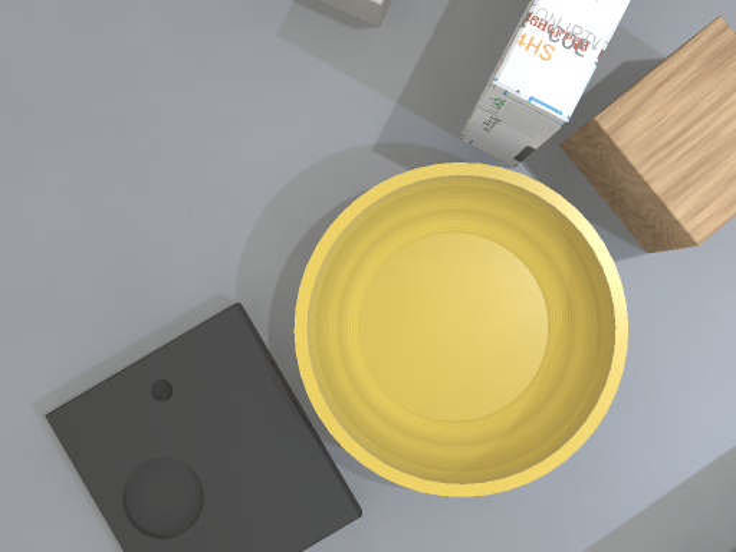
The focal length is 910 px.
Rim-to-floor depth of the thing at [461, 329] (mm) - 18 millimeters
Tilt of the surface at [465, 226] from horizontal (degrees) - 34 degrees
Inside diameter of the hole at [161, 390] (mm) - 6 millimeters
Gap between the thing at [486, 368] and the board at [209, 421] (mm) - 11 millimeters
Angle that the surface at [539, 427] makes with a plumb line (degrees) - 42 degrees
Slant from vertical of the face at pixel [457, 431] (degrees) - 54 degrees
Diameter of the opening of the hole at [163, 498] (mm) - 23 millimeters
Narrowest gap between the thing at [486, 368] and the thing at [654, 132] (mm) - 13 millimeters
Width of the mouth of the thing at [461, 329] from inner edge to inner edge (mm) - 81 millimeters
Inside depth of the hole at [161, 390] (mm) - 5 millimeters
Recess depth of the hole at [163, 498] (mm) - 4 millimeters
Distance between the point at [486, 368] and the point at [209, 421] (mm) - 79 millimeters
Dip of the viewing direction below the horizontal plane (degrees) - 89 degrees
